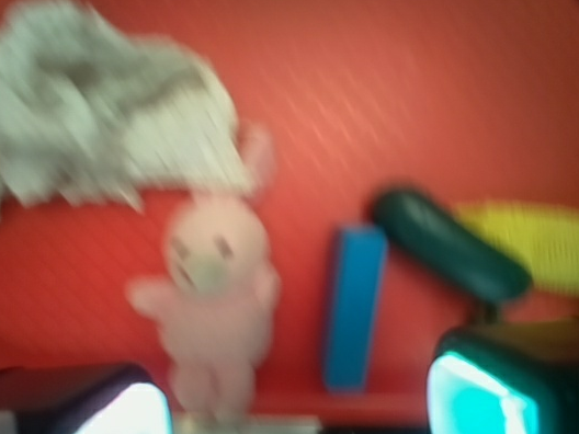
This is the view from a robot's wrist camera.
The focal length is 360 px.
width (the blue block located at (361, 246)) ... 19 millimetres.
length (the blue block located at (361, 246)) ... 70 millimetres.
